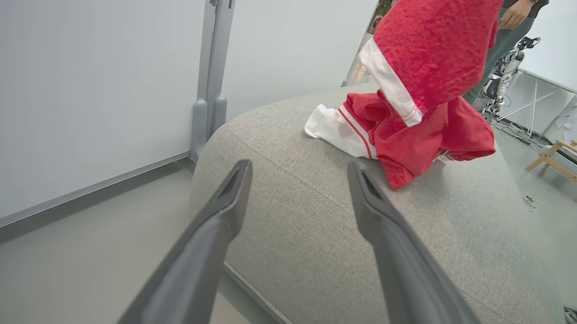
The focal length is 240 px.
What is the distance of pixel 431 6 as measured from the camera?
21.6 cm

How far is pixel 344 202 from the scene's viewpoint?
0.970 ft

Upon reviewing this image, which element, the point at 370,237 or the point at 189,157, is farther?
the point at 189,157

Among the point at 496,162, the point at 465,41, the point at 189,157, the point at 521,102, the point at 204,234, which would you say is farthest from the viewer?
the point at 521,102

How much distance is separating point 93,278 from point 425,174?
60.0 cm

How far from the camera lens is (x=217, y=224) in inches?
2.90

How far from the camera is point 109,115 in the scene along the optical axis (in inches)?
17.96

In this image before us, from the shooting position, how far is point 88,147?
0.45 m

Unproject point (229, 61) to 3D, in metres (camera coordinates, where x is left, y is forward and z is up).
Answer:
(0.157, 0.629, 0.269)

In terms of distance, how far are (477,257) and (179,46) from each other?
61.7 centimetres

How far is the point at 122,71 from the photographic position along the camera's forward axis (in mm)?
432

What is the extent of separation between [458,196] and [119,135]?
2.047 ft

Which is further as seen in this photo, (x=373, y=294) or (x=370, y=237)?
(x=373, y=294)

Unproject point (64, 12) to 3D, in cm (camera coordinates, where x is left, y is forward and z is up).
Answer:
(32.5, 32.3, 21.6)

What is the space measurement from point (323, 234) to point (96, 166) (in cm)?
48.5

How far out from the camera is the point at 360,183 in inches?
3.50

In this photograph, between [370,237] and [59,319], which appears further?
[59,319]

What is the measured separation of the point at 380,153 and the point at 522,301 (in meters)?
0.22

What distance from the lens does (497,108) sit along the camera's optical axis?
1992mm

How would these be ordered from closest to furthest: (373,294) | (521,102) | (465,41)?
(465,41)
(373,294)
(521,102)

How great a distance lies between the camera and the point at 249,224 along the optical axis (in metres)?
0.34

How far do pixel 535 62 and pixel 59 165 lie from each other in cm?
383.0

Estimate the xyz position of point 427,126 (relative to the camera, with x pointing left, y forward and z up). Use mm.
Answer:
(-165, 277, 43)
